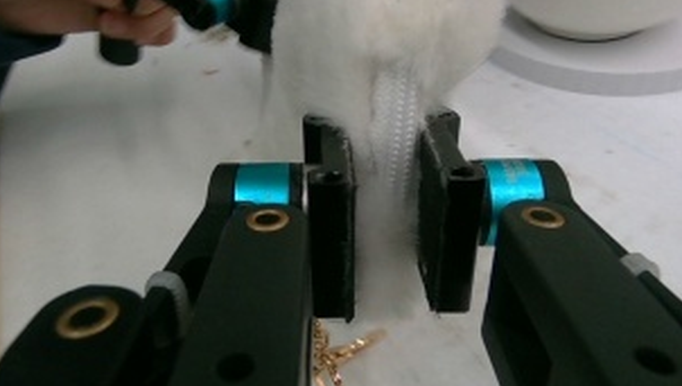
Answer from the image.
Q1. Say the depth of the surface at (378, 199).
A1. 4.0 inches

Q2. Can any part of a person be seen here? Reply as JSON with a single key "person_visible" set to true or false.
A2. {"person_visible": true}

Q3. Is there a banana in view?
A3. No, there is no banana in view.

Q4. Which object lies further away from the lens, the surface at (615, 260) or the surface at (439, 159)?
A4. the surface at (439, 159)

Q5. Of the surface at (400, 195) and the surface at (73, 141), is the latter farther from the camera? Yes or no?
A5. yes

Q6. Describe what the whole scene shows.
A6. A black gripper with shiny blue parts has its two jaws on either side of a fluffy white item with a zipper. A gold-coloured chain lies on the pale surface below, and a hand holding something black is at the top left. Part of a round white object is at the top right.

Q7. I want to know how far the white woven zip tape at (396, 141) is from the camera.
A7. 4.0 inches

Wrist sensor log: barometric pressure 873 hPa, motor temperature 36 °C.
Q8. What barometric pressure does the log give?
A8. 873 hPa

